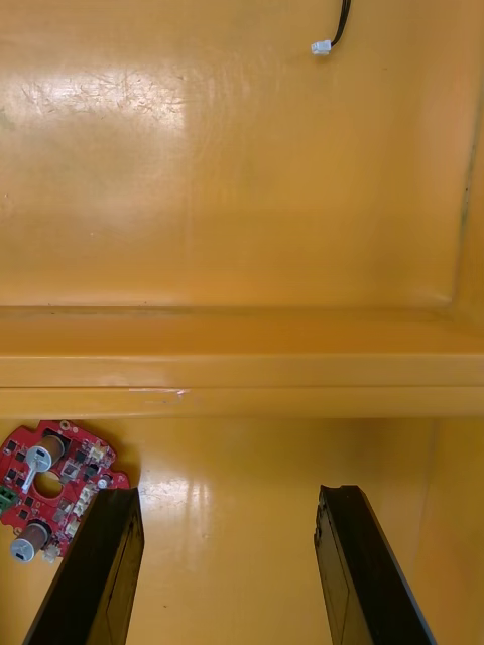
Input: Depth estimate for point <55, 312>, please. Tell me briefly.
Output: Point <55, 312> is at a depth of 22.2 cm.
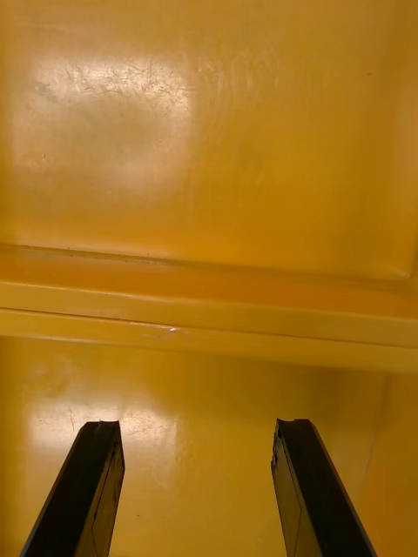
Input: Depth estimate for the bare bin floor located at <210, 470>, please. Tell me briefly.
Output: The bare bin floor located at <210, 470> is at a depth of 27.0 cm.
